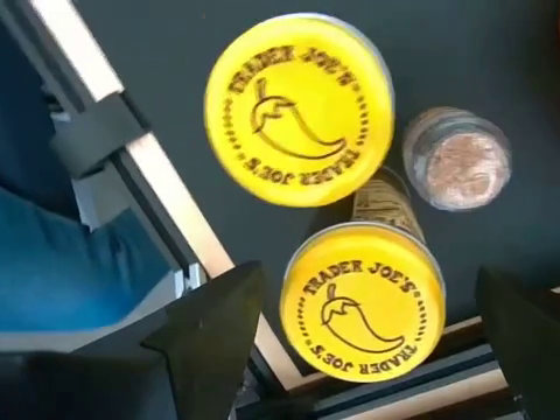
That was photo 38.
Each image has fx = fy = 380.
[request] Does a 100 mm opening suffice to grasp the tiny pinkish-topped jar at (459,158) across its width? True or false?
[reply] true
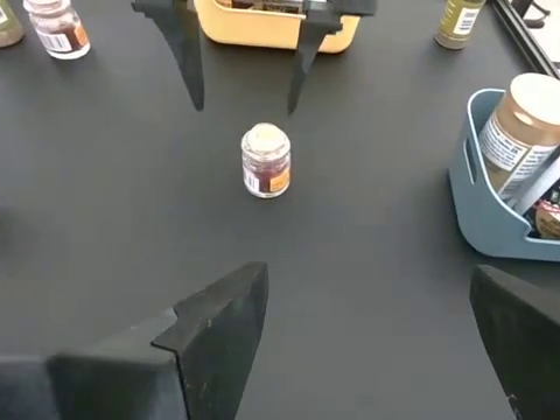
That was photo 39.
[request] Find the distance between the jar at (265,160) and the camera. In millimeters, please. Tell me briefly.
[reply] Looks like 299 mm.
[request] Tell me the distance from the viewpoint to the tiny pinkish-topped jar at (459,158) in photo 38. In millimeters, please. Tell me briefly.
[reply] Approximately 141 mm.
